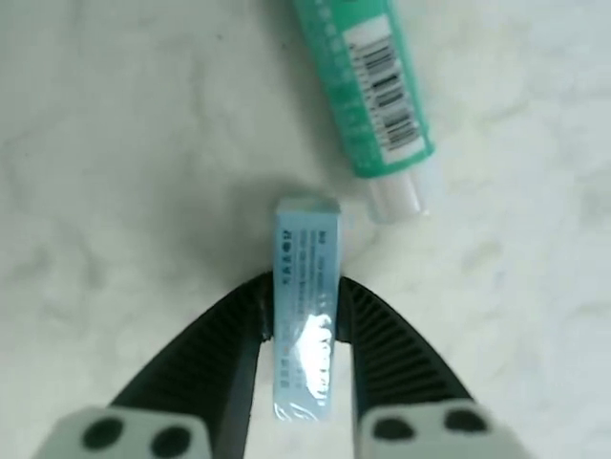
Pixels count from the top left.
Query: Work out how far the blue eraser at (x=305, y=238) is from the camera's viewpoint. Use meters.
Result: Depth: 0.113m.
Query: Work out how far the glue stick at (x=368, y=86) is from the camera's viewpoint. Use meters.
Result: Depth: 0.101m.
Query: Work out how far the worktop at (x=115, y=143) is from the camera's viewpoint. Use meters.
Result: Depth: 0.110m.
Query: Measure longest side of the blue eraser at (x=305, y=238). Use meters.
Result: Around 0.065m long.
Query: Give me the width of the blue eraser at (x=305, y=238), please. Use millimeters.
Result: The blue eraser at (x=305, y=238): about 17mm.
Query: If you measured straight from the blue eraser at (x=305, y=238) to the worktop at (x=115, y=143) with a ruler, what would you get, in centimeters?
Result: About 5.4cm apart.
